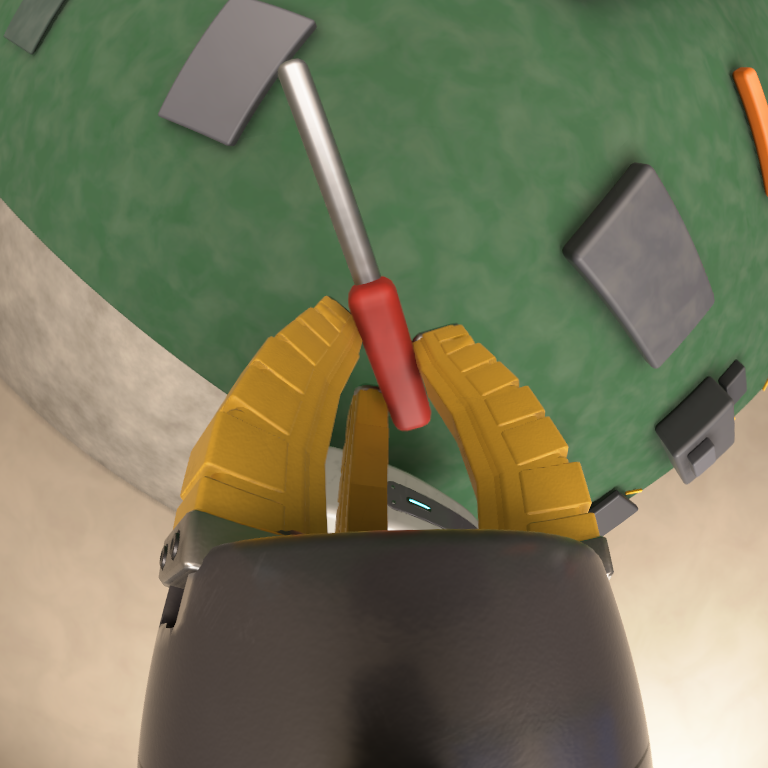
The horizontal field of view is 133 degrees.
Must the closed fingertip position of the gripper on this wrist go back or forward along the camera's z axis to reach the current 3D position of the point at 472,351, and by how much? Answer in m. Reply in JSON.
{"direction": "back", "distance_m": 0.027}

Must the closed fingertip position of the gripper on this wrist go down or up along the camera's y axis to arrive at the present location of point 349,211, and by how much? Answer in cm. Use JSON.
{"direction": "up", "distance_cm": 4.7}

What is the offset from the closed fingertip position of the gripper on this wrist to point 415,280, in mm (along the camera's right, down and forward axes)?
(35, -102, 206)

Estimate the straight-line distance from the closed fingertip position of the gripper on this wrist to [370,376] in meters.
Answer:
0.282

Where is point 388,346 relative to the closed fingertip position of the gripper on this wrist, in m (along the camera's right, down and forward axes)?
(0.003, -0.005, -0.017)

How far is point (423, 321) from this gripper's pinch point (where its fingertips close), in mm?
249

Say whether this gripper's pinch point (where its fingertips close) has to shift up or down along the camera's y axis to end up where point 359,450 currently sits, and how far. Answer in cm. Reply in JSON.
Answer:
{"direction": "down", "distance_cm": 3.3}

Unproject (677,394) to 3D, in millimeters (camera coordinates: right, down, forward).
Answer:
(564, 20, 457)

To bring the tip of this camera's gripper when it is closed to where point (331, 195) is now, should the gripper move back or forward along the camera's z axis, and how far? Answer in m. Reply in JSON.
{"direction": "back", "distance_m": 0.042}

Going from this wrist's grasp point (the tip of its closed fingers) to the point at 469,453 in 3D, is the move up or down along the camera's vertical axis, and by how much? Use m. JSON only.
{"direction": "down", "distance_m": 0.026}

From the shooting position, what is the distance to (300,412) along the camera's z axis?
69 millimetres

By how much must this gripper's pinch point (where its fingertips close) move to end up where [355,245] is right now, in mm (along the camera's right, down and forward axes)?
(-8, -38, -32)

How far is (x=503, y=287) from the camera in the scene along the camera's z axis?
34.7 cm

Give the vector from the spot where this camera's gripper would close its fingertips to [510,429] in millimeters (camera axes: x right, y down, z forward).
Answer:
(33, 20, -57)

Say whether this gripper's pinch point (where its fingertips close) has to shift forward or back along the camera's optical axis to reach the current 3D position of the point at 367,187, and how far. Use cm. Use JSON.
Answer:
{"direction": "forward", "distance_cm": 14.5}

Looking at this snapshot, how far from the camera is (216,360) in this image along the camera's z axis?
1.294 ft

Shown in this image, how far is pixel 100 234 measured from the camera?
0.273m

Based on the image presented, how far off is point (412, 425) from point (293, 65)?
0.145 meters
